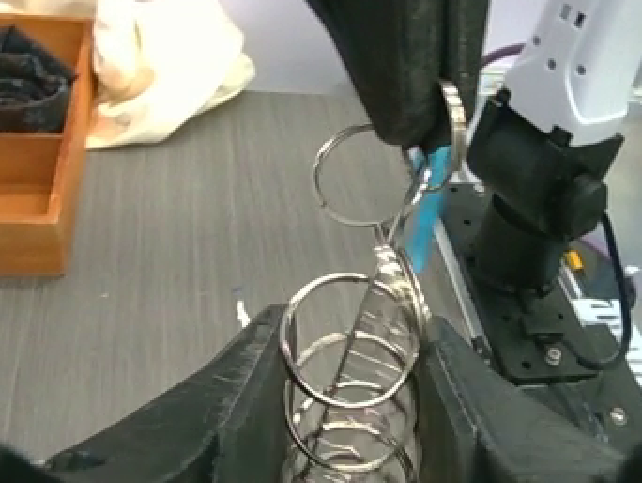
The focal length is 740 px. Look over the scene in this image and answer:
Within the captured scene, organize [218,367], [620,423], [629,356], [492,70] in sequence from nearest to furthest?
[218,367] → [620,423] → [629,356] → [492,70]

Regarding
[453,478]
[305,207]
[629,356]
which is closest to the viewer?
[453,478]

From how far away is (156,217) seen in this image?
550mm

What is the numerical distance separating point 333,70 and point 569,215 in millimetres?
389

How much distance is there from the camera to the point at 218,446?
0.259 feet

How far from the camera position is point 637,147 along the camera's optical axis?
703 mm

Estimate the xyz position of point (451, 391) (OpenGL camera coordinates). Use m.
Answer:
(0.017, -0.020, -0.097)

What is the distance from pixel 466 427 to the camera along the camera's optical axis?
84mm

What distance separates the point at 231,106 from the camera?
26.41 inches

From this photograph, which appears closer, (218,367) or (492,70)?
(218,367)

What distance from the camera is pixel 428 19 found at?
121 mm

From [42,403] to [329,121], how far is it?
0.361 m

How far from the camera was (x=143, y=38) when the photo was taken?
612mm

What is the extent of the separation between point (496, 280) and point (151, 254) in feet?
0.800

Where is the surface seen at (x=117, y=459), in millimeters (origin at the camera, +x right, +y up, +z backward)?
(-20, -21, -74)

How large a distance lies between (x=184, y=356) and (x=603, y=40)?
0.994 ft

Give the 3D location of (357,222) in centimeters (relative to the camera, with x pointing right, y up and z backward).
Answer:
(2.9, 1.4, -56.8)

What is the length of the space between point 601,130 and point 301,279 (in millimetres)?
225

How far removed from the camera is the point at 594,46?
382mm

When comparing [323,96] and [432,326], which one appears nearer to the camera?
[432,326]

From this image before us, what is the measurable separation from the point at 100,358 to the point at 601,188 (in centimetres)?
32.0

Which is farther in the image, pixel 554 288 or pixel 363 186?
pixel 363 186

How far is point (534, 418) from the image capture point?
88 mm
